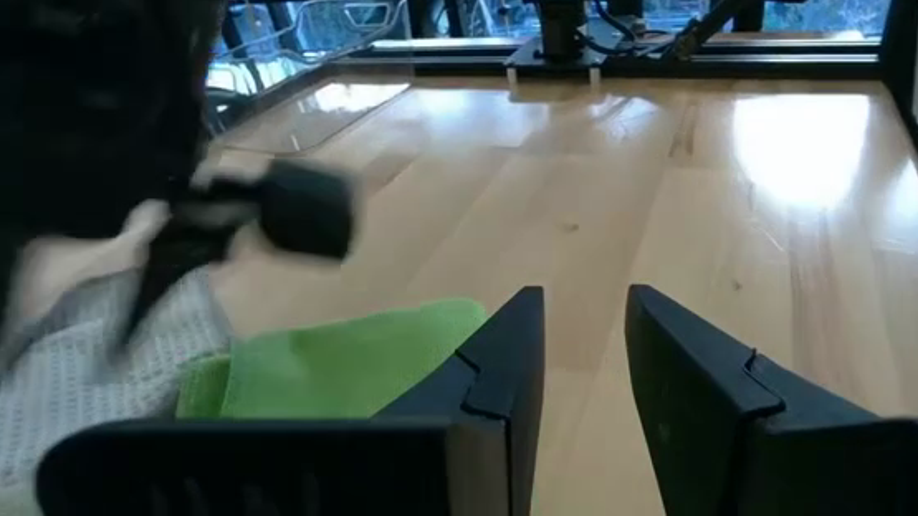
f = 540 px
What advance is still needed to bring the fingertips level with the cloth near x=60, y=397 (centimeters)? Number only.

14.4

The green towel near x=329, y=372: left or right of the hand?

left

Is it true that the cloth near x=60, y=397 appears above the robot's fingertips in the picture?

no

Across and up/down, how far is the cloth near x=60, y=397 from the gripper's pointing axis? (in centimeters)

26.9 to the left / 13.4 down

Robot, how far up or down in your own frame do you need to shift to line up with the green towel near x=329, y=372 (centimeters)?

11.9 down

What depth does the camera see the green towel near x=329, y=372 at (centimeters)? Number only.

28.8

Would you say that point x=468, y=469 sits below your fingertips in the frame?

yes

